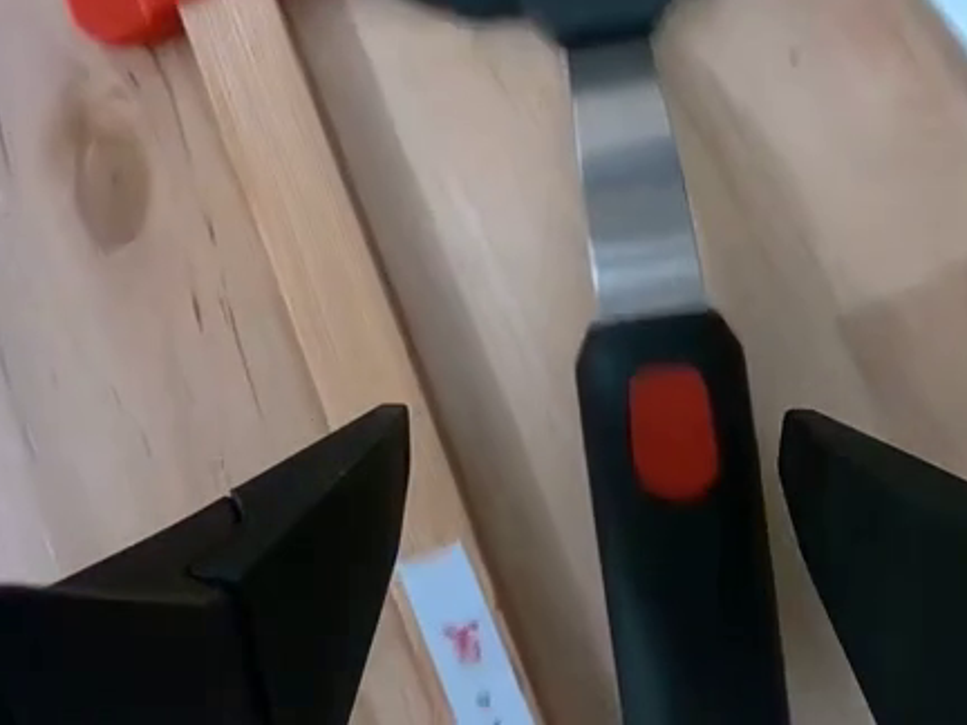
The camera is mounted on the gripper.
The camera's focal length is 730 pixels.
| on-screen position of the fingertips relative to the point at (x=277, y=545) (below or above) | above |
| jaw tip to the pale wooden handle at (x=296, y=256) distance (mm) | 70 |
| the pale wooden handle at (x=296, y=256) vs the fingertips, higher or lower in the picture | higher |
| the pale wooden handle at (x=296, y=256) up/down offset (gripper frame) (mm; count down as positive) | -21 |
